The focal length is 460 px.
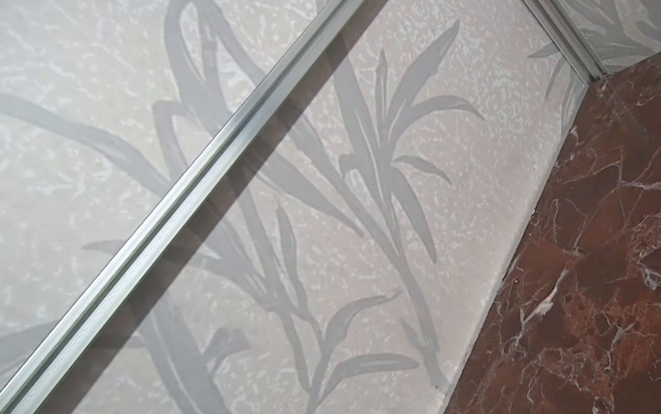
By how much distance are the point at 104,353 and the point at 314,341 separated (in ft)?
0.674

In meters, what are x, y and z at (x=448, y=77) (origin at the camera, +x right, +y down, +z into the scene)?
(0.186, -0.185, 0.700)

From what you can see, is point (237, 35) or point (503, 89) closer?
point (237, 35)

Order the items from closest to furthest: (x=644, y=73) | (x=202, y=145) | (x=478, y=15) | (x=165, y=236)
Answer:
(x=165, y=236)
(x=202, y=145)
(x=644, y=73)
(x=478, y=15)

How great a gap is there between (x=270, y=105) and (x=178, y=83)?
0.321ft

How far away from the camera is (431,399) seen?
59.4 cm

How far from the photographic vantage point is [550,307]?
501 millimetres

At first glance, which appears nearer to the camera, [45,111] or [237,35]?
[45,111]

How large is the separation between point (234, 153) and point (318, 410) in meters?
0.290

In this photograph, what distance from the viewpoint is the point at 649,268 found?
0.408 meters

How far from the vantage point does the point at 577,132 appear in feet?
2.267

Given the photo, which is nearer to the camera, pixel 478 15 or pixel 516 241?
pixel 516 241

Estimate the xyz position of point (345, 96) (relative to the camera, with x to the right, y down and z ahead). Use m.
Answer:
(0.026, -0.134, 0.633)

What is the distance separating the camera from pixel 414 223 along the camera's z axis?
2.088 ft

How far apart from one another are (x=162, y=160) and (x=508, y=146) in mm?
496

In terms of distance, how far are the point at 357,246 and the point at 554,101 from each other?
18.18 inches

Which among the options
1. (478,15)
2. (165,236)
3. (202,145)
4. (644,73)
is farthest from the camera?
(478,15)

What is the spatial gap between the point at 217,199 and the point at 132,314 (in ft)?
0.450

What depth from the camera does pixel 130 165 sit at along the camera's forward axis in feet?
1.748

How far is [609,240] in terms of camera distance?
1.587 ft

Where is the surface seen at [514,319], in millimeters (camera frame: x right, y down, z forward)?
(236, 135, 543)

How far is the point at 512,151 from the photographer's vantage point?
28.35 inches

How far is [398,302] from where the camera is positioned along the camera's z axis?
60.6 centimetres
